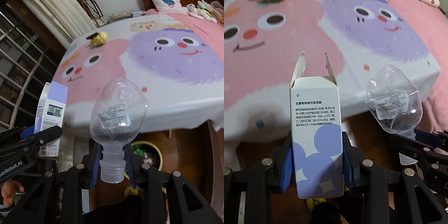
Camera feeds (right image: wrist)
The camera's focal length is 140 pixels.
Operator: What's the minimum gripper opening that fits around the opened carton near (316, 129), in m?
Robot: It measures about 0.035 metres.
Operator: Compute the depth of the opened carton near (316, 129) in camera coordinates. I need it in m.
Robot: Roughly 0.096 metres.
